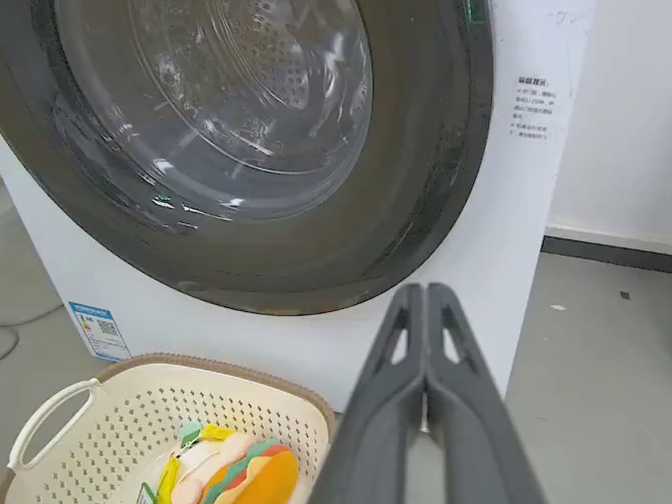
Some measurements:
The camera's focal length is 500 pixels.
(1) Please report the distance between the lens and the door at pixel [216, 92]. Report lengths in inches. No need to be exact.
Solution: Maybe 20 in.
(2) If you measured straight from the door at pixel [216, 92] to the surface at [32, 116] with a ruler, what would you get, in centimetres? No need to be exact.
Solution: That's roughly 17 cm.
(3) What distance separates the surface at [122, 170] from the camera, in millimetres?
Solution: About 550 mm from the camera.
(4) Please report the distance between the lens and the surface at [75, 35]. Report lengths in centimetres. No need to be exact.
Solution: That's 51 cm.
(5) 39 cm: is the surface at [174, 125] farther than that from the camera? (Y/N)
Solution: Y
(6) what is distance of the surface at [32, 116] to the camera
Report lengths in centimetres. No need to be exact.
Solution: The surface at [32, 116] sits about 52 cm away.
